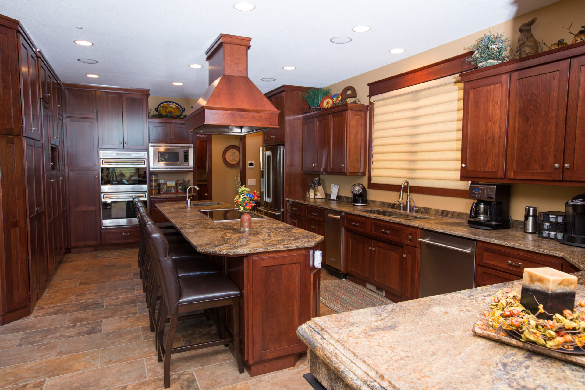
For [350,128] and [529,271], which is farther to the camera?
[350,128]

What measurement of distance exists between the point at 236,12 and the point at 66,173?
166 inches

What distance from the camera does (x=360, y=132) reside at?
4.84 meters

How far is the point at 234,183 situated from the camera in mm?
8859

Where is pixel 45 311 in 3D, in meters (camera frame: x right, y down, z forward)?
(-2.40, 1.13, 3.47)

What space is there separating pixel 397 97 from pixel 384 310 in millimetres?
3632

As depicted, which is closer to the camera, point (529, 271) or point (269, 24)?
point (529, 271)

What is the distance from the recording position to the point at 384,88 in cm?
455

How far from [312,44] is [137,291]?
3.36 meters

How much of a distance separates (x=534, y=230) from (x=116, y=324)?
3.62 m

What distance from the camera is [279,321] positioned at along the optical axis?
2455mm

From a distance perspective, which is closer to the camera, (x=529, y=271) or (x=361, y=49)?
(x=529, y=271)

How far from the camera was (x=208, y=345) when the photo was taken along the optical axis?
2.40m

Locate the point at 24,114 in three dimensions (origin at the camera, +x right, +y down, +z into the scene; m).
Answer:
(-2.42, -0.73, 3.23)

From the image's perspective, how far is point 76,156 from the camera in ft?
18.7

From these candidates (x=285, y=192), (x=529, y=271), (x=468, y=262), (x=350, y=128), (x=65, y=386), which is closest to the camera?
(x=529, y=271)

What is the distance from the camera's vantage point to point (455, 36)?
354cm

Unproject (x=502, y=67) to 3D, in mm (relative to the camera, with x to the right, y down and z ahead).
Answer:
(1633, -993, 2779)

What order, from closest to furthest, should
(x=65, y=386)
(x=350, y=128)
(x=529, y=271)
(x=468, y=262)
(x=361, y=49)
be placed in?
(x=529, y=271) < (x=65, y=386) < (x=468, y=262) < (x=361, y=49) < (x=350, y=128)

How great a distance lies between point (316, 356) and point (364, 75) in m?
4.47

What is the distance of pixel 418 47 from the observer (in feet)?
12.7

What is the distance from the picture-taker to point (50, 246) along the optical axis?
4336mm

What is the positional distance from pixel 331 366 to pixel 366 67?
14.5 ft
